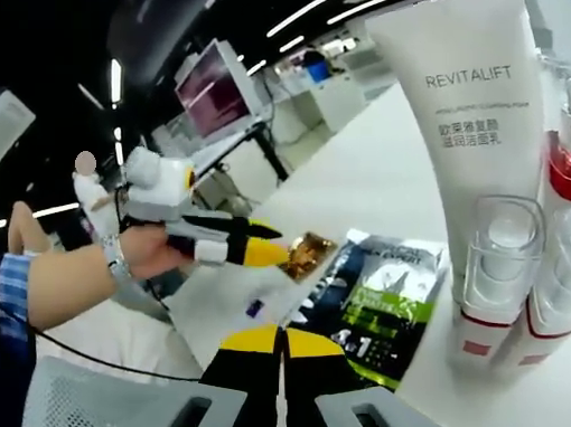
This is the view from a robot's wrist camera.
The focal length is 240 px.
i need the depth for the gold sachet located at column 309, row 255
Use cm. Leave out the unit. 27.4
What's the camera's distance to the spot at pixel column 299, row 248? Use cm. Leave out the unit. 29.4
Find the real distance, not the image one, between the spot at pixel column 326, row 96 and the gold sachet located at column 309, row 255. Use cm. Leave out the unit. 282.2
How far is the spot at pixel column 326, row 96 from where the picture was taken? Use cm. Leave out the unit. 262.7
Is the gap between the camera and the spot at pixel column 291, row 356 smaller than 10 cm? yes
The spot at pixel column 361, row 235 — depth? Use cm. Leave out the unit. 25.9
